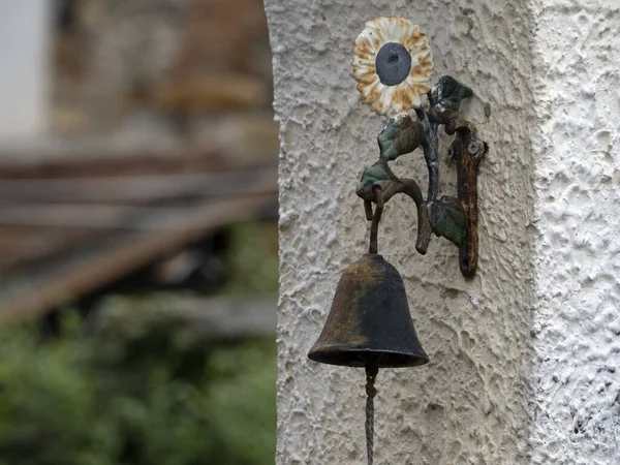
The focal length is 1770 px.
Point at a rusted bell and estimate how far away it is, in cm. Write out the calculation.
Location: (369, 320)
Edge pixels: (366, 366), (374, 254)
Size in the image = √((374 - 366)² + (366 - 254)²) = 112 px
Actual size ≈ 8.8 cm
Depth = focal length · actual size / size in the image = 1770 · 8.8 / 112 = 139.1 cm
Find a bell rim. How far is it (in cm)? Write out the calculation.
Location: (360, 364)
Edge pixels: (308, 353), (429, 360)
Size in the image = √((429 - 308)² + (360 - 353)²) = 121 px
Actual size ≈ 9.6 cm
Depth = focal length · actual size / size in the image = 1770 · 9.6 / 121 = 140.4 cm
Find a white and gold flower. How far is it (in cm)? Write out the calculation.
Location: (392, 65)
Edge pixels: (391, 18), (393, 117)
Size in the image = √((393 - 391)² + (117 - 18)²) = 99 px
Actual size ≈ 7.6 cm
Depth = focal length · actual size / size in the image = 1770 · 7.6 / 99 = 135.9 cm
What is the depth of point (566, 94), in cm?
136.8
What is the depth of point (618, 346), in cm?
139.9
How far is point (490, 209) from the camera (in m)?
1.401
